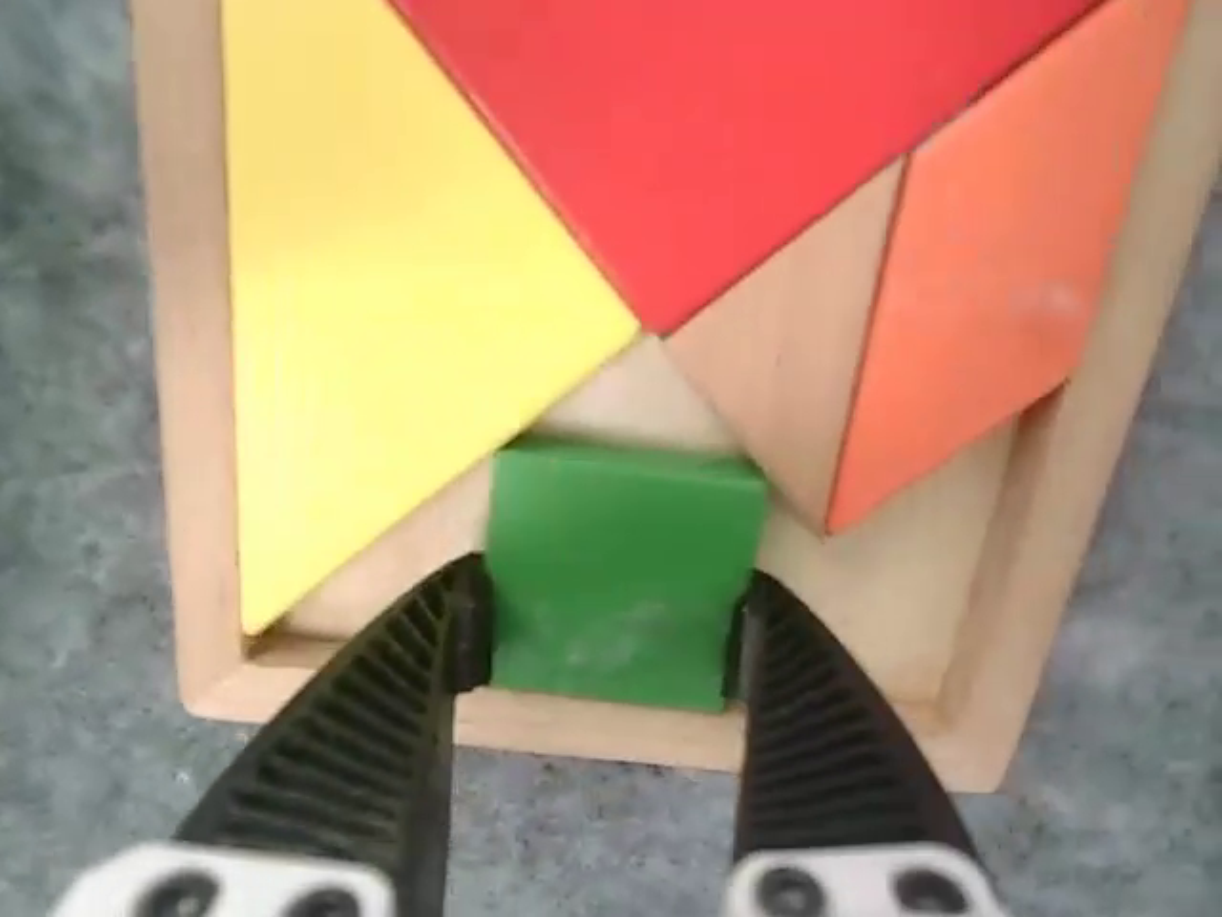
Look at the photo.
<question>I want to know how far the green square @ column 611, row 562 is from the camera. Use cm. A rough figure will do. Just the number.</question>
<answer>13</answer>
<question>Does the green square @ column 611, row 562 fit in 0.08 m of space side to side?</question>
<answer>Yes</answer>
